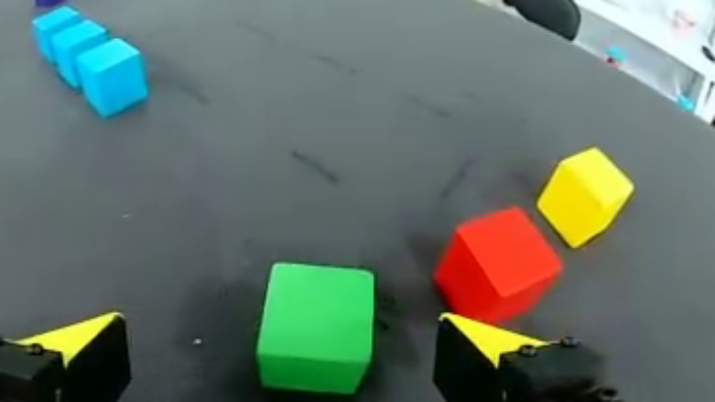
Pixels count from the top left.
Which direction of camera yaw, right or left, would bring the red cube at (498, 264) closer to the middle of the image? right
Suppose the picture is mirrored top-to-bottom. Is the yellow cube at (583, 195) then to the right or left of the green cube at (317, 315)? right
If I tell a helper to swap the green cube at (317, 315) with the red cube at (498, 264), in which direction would they carry the red cube at (498, 264) across the image, right or left? left
Which direction of camera yaw, left or right, would bring the yellow cube at (583, 195) closer to the middle of the image? right
Measuring distance in pixels from the image's bottom edge, which of the green cube at (317, 315) or the yellow cube at (583, 195) is closer? the green cube
